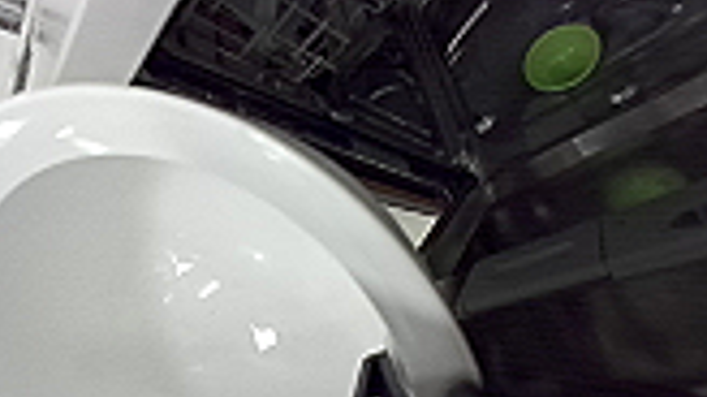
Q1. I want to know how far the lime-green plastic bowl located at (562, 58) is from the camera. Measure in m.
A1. The camera is 0.693 m from the lime-green plastic bowl located at (562, 58).

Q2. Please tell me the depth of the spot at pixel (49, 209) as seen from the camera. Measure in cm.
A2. I'd say 12.9 cm.

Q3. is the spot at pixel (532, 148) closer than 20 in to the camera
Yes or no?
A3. No

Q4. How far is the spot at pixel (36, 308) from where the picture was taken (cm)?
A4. About 14.5 cm from the camera.

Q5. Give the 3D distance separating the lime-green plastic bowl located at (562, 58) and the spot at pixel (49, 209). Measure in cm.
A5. The distance is about 77.8 cm.

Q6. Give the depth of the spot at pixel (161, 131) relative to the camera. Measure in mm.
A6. The depth is 96 mm.

